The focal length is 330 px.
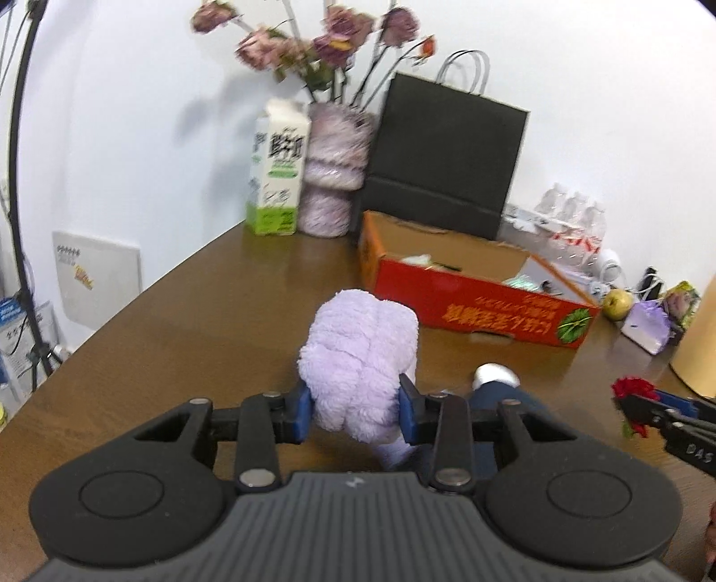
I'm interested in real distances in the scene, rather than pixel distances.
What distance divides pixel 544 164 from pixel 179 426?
0.765 meters

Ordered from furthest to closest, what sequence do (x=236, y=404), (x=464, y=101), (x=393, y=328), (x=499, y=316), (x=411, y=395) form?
(x=464, y=101) > (x=499, y=316) > (x=236, y=404) > (x=393, y=328) > (x=411, y=395)

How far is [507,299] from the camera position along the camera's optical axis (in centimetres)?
35.5

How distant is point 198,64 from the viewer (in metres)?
0.547

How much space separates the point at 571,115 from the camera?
0.540 metres

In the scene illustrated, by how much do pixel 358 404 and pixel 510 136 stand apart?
0.552 m

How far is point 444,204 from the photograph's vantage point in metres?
0.551

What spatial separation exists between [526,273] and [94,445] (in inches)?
25.62

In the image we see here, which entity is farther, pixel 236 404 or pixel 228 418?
pixel 236 404

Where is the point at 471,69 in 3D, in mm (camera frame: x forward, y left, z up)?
(530, -235, 464)

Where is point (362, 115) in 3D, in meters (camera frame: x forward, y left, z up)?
(0.493, -0.011, 0.301)

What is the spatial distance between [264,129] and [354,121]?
14.7 centimetres

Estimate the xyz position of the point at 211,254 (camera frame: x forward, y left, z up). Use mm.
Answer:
(434, 202, 61)

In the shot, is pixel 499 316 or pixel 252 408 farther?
pixel 499 316

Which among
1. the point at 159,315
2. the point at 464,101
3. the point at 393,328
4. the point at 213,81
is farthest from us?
the point at 213,81

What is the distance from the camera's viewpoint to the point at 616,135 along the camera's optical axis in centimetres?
53.6

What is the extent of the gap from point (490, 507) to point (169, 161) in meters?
0.836

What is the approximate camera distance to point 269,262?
0.445 meters

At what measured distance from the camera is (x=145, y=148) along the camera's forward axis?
63.3 centimetres

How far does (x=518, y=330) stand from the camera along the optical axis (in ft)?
1.240

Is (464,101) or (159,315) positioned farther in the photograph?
(464,101)

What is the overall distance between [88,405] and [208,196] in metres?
0.615

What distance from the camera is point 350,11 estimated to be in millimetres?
341
